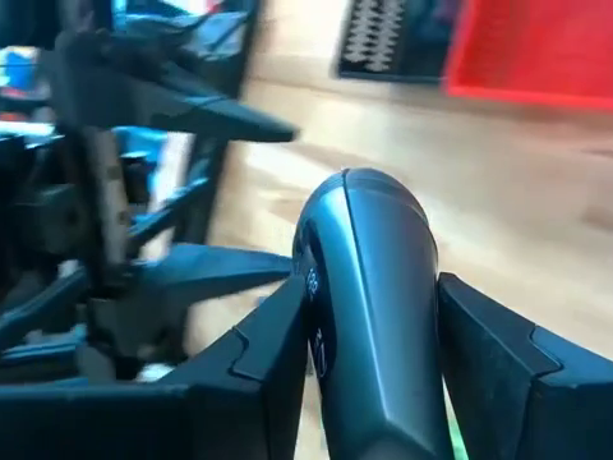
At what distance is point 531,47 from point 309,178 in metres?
0.233

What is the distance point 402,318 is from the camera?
8.3 cm

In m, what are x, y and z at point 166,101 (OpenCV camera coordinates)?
(-0.050, -0.046, 0.154)

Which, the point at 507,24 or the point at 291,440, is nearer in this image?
the point at 291,440

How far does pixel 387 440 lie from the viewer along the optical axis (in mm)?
70

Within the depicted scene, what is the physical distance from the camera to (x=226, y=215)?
55.0 cm

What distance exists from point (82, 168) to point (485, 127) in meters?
0.258

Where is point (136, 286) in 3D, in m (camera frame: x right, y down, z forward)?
(-0.074, 0.025, 0.187)

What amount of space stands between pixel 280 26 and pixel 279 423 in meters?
0.500

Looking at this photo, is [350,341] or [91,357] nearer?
[350,341]

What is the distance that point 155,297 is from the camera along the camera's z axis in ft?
0.612

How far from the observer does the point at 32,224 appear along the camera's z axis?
0.163 metres

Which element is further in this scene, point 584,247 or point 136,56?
point 584,247

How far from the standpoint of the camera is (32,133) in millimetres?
167

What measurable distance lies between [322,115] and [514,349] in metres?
0.388

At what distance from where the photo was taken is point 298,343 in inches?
3.26

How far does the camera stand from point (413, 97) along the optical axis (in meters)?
0.344
